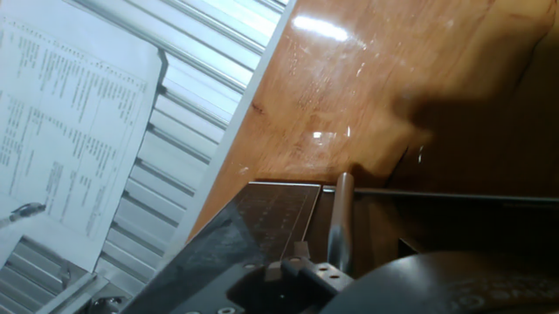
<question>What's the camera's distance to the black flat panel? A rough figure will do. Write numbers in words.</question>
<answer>two hundred seventy-seven millimetres</answer>
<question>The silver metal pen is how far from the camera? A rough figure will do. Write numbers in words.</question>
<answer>four hundred ninety-three millimetres</answer>
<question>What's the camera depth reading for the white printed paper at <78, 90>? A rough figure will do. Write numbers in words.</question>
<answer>four hundred forty-eight millimetres</answer>
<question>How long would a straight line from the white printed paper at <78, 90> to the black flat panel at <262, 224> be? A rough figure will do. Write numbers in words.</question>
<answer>three hundred three millimetres</answer>
